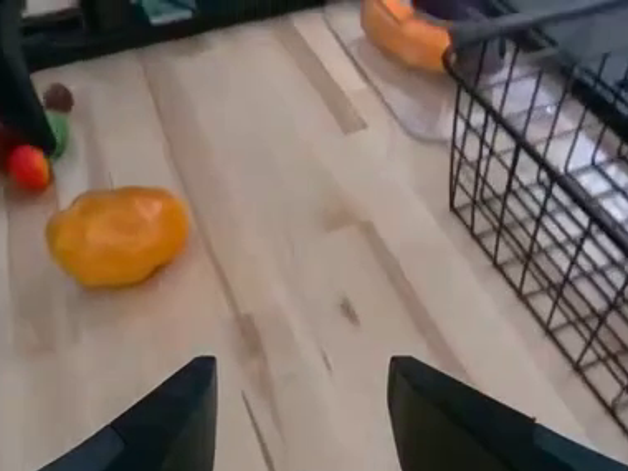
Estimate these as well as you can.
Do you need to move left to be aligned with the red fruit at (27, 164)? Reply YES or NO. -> YES
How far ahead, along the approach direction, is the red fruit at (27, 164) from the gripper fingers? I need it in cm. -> 32.7 centimeters
